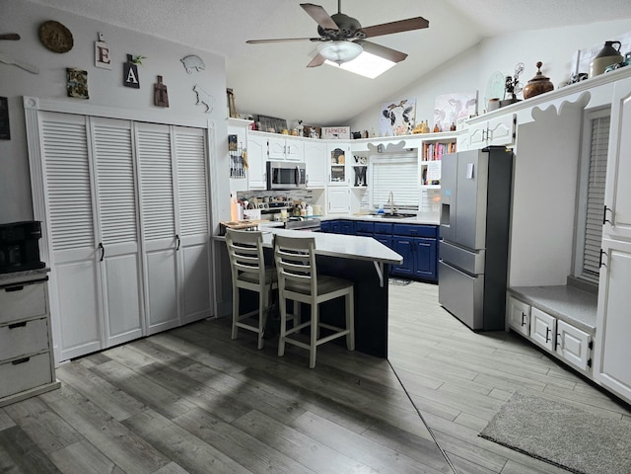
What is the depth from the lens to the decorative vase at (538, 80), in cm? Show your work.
Edges: (522, 94), (553, 84)
Physical size across the view ≈ 27.7 cm
Size in the image = √((553 - 522)² + (94 - 84)²) = 33 px
Focal length ≈ 400 px
Depth = focal length · physical size / size in the image = 400 · 27.7 / 33 = 335.8 cm
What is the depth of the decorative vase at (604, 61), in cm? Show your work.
Edges: (589, 75), (623, 56)
Physical size across the view ≈ 26.6 cm
Size in the image = √((623 - 589)² + (75 - 56)²) = 39 px
Depth = focal length · physical size / size in the image = 400 · 26.6 / 39 = 272.8 cm
